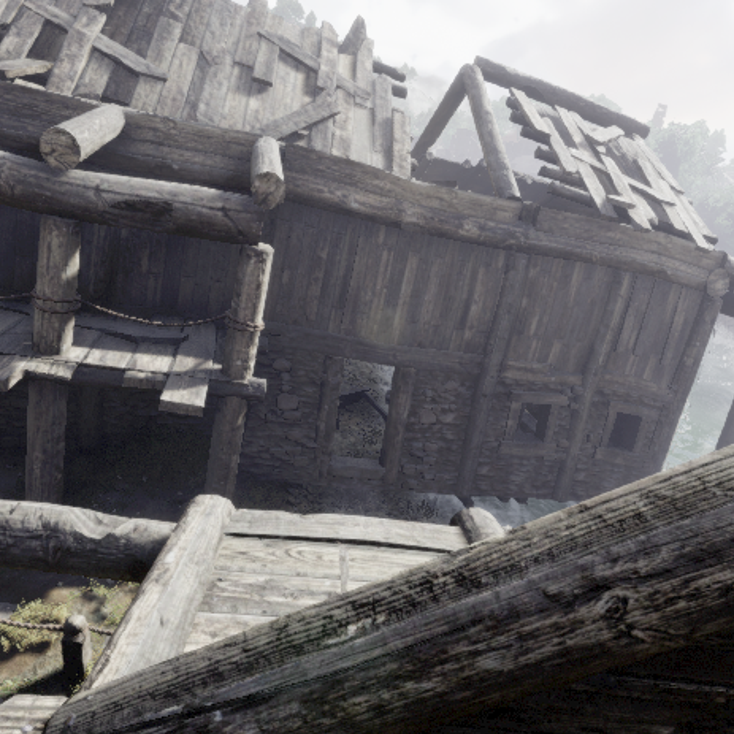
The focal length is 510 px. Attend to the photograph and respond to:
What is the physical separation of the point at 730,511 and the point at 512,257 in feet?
29.2

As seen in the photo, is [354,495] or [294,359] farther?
[354,495]

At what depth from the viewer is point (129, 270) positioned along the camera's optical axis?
8.39m

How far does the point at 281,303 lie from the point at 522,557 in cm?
802

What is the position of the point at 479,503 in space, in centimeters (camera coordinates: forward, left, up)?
(1258, -285, -348)

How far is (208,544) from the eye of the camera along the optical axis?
339cm

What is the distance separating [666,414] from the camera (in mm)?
11602

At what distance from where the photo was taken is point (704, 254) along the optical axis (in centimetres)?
1052

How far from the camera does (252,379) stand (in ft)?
23.5

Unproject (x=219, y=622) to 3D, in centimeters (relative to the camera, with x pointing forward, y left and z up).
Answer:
(277, 83, -145)

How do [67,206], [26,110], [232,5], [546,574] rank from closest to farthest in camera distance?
[546,574], [67,206], [26,110], [232,5]

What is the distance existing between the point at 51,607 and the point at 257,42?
10495 millimetres

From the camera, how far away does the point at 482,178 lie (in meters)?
16.7

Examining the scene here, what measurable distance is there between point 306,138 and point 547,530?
9567 millimetres

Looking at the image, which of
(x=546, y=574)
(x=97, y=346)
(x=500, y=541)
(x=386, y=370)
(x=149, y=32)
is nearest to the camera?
(x=546, y=574)

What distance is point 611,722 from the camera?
5.92ft

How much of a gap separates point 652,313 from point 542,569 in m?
11.0

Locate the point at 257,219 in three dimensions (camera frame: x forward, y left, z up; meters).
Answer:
(6.42, 1.34, 1.79)

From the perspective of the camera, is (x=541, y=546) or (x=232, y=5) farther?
(x=232, y=5)

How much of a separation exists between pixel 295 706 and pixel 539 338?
385 inches

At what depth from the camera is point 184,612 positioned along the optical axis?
2703mm

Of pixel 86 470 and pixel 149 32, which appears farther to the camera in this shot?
pixel 149 32

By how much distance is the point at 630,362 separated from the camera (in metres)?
11.0
